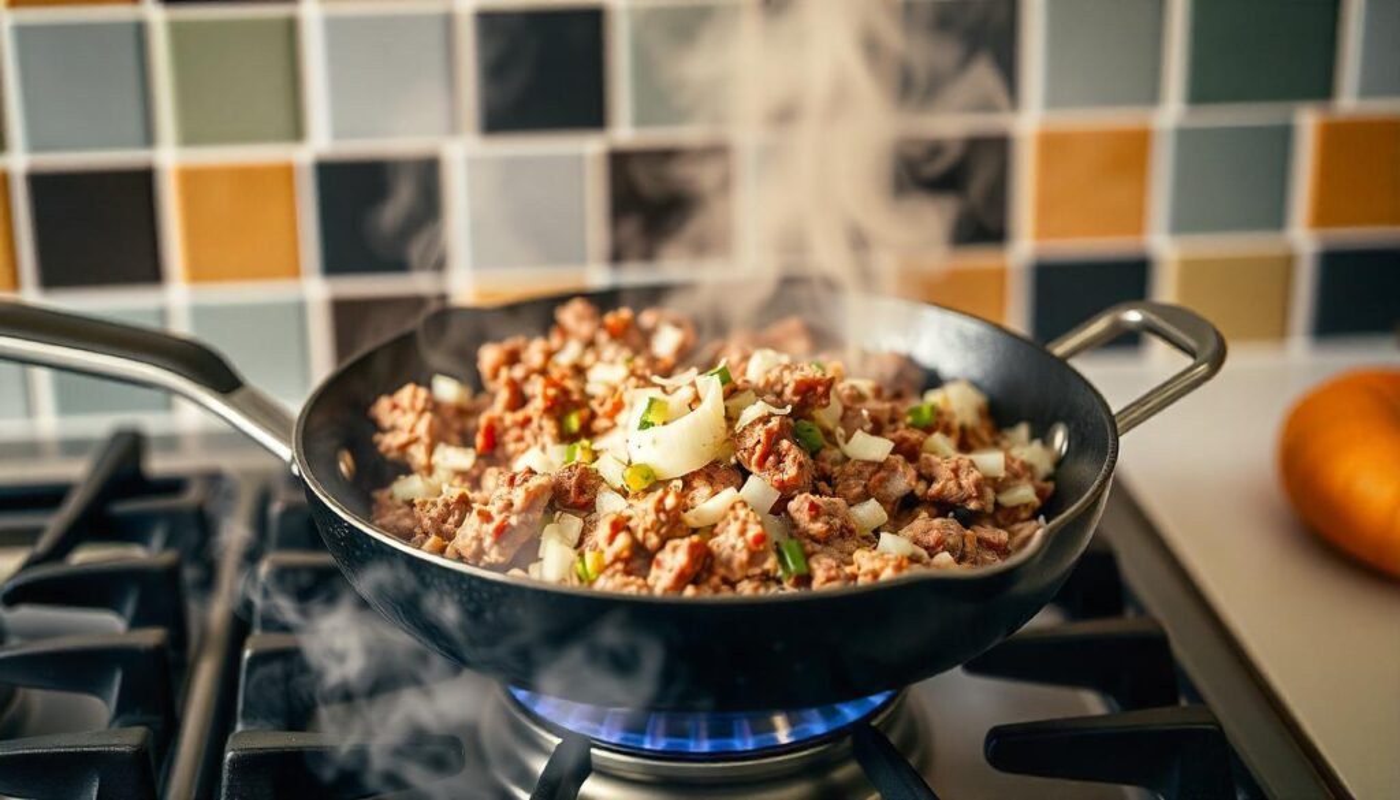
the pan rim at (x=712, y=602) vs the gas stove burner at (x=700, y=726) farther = The gas stove burner
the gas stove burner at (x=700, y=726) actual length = 12.6 cm
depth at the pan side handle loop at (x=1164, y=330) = 85.1 cm
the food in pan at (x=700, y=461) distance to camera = 76.3 cm
